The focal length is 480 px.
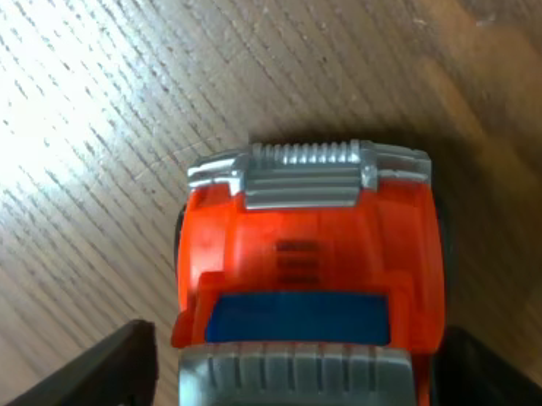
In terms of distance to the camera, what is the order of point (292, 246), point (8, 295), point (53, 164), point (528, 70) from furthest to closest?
1. point (8, 295)
2. point (53, 164)
3. point (528, 70)
4. point (292, 246)

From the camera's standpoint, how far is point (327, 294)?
0.279ft

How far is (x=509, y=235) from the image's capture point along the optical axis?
0.417ft

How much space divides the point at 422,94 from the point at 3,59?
0.368 feet

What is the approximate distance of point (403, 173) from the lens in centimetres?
9.6

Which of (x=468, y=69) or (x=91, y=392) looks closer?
(x=91, y=392)

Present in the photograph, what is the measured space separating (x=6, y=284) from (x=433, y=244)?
13.7 centimetres

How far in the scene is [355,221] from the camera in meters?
0.089

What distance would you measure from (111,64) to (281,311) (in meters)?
0.083

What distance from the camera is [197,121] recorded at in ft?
0.422

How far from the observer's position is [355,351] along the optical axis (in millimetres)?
73

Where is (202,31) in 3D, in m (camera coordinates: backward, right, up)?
(-0.120, -0.017, 0.044)

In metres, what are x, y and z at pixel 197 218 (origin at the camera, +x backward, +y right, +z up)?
(-0.098, -0.015, -0.003)

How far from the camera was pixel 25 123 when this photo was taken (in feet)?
0.446

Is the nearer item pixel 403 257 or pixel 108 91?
pixel 403 257

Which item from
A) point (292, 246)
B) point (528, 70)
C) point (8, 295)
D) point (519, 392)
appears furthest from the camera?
point (8, 295)

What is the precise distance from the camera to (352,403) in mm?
72

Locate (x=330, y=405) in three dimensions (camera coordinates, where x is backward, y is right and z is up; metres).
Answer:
(-0.072, 0.009, -0.031)

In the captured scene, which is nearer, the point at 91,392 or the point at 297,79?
the point at 91,392

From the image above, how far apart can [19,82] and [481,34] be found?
0.122 m

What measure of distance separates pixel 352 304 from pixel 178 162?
0.234ft

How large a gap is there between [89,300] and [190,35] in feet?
0.298

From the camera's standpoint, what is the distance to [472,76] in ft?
0.373
